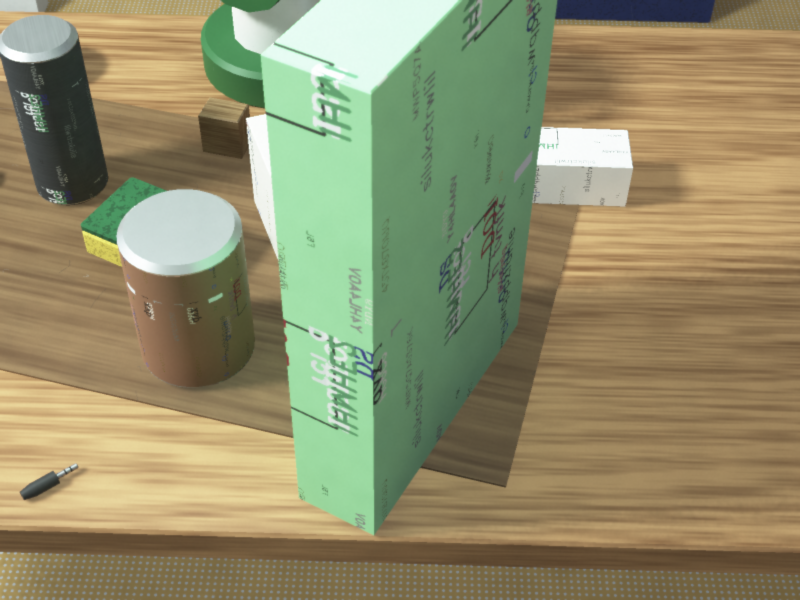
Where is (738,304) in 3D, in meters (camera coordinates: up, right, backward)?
(-0.003, 0.233, -0.831)

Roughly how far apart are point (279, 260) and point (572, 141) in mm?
379

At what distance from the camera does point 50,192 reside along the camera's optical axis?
0.877 metres

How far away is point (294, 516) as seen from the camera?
70.9 cm

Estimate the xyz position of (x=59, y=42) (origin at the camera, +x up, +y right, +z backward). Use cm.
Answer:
(17.1, -22.6, -80.1)

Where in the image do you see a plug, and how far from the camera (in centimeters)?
[45, 483], 71.3 centimeters

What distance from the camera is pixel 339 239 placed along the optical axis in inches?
21.16

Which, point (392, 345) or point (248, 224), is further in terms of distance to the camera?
point (248, 224)

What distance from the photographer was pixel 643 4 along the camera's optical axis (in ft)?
7.030

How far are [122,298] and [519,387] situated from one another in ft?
0.910

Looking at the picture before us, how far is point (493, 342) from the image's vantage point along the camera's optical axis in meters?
0.774

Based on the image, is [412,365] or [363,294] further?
[412,365]

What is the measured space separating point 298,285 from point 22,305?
32.1 centimetres

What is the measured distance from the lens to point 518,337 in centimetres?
80.5

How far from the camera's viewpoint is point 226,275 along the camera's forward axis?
71.3 cm

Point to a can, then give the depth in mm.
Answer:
(188, 286), 701 mm

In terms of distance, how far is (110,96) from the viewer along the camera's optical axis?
984 mm

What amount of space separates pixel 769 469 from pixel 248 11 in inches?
19.84
